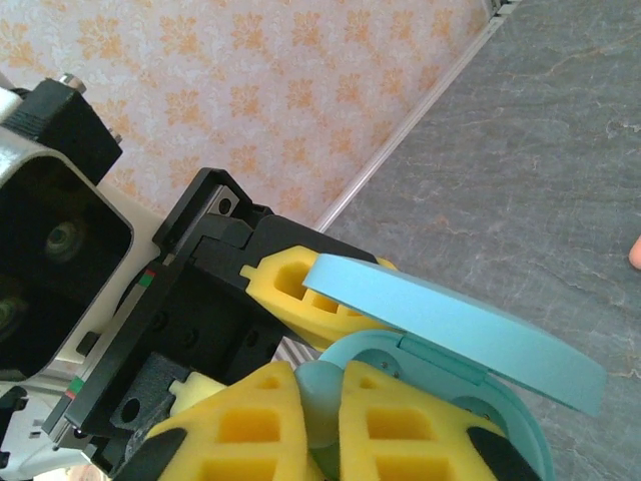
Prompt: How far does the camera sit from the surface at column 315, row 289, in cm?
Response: 7.7 cm

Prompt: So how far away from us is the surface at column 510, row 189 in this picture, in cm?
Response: 51.4 cm

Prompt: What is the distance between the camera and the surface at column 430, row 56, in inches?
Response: 29.0 in

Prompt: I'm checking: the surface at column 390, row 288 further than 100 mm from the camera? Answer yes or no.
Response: no

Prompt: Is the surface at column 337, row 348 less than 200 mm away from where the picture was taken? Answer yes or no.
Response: yes

